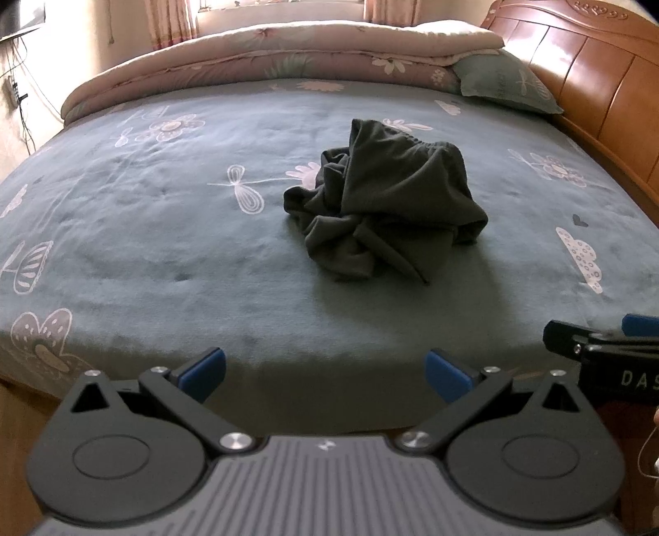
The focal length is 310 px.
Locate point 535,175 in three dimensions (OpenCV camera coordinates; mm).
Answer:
(434, -212, 501)

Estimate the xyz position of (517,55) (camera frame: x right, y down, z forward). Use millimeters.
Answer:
(900, -1047, 937)

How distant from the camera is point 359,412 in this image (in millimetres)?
240

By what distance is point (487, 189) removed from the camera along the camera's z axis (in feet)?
1.430

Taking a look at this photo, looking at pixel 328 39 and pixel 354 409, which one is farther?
pixel 328 39

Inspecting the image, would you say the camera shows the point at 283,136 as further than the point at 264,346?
Yes

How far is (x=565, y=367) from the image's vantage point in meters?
0.241

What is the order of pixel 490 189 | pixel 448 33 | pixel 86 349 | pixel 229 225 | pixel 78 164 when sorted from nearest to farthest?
1. pixel 86 349
2. pixel 229 225
3. pixel 490 189
4. pixel 78 164
5. pixel 448 33

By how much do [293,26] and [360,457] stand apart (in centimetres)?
116.7

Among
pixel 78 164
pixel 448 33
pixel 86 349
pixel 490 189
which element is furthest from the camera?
pixel 448 33

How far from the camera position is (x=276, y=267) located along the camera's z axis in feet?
1.012

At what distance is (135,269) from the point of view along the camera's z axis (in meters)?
0.302

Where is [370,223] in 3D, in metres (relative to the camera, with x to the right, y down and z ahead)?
(0.043, -0.052, 0.289)

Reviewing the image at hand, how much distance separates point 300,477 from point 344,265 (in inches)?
9.54

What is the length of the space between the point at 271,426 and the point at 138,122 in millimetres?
836

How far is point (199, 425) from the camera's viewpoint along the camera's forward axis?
6.5 centimetres

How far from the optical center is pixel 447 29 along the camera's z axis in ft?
2.678

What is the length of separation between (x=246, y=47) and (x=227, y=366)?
1065 millimetres

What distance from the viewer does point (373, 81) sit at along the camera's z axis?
89.8 centimetres

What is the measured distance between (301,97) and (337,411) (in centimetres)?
77.2

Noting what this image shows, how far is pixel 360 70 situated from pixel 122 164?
817 millimetres

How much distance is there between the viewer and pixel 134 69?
0.818m
